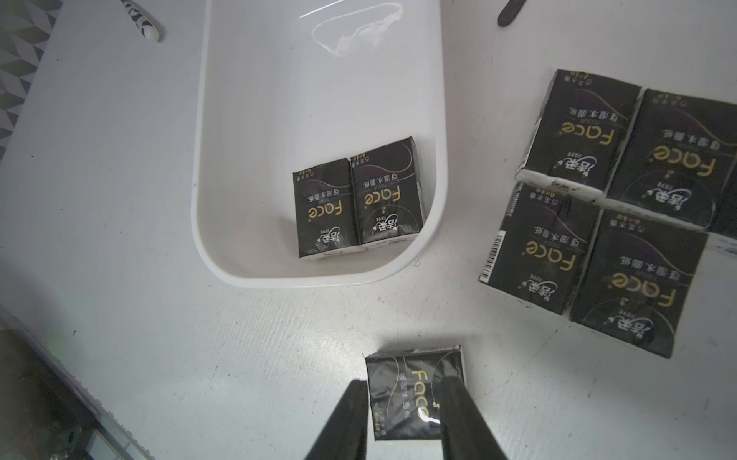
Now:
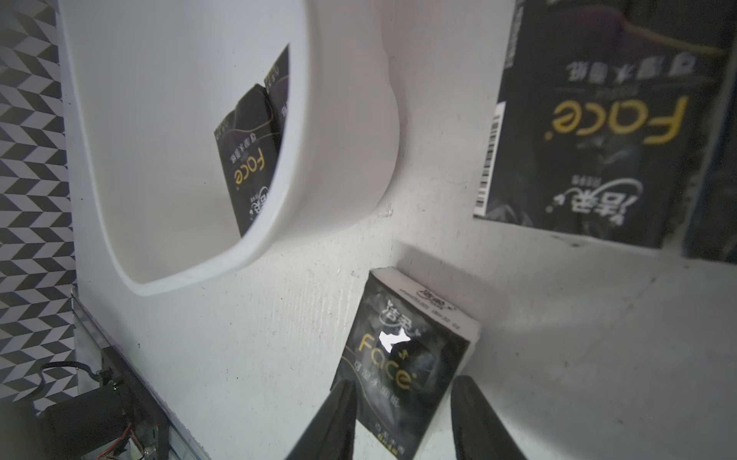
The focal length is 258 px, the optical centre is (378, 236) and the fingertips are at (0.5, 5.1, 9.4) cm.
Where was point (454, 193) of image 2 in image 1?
[462, 263]
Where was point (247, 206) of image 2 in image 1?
[316, 235]
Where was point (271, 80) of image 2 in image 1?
[359, 161]
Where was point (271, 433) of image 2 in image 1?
[258, 428]
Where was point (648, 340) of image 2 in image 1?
[551, 362]
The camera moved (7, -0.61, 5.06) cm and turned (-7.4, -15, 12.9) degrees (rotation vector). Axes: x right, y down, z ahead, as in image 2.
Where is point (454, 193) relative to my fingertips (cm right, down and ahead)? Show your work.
In image 1: (462, 263)
Lens distortion: small
With the camera's turn undone = (462, 263) rotated by (7.4, 15, -12.9) degrees = (546, 201)
Disparity in x = 546 - 454 = 92 px
Pixels from centre = 546 - 378 = 168 px
Depth = (focal length * move right - pixels from centre * move ahead) / disparity = (258 * 7 - 168 * 5.06) / 92 = (1806 - 850.08) / 92 = 955.92 / 92 = 10.4 cm
Right of the camera = (x - centre x) * depth / focal length = (454 - 378) * 10.4 / 258 = 3.1 cm
Down from the camera = (y - centre y) * depth / focal length = (193 - 236) * 10.4 / 258 = -1.7 cm
Offset = (right, down, depth) - fingertips = (3.1, -1.7, 10.4) - (0.5, 5.1, 9.4) = (2.6, -6.8, 1.0) cm
Would closing now pinch that exact spot? no
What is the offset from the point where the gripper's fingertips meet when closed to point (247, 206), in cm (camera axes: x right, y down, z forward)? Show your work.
In image 1: (316, 235)
Lens distortion: small
With the camera's turn undone = (316, 235) rotated by (7.4, 15, -12.9) degrees = (382, 208)
Disparity in x = 382 - 247 = 135 px
Pixels from centre = 382 - 378 = 4 px
Depth = (focal length * move right - pixels from centre * move ahead) / disparity = (258 * 7 - 4 * 5.06) / 135 = (1806 - 20.24) / 135 = 1785.76 / 135 = 13.2 cm
Right of the camera = (x - centre x) * depth / focal length = (247 - 378) * 13.2 / 258 = -6.7 cm
Down from the camera = (y - centre y) * depth / focal length = (206 - 236) * 13.2 / 258 = -1.5 cm
Offset = (right, down, depth) - fingertips = (-6.7, -1.5, 13.2) - (0.5, 5.1, 9.4) = (-7.2, -6.6, 3.8) cm
Would closing now pinch that exact spot? no
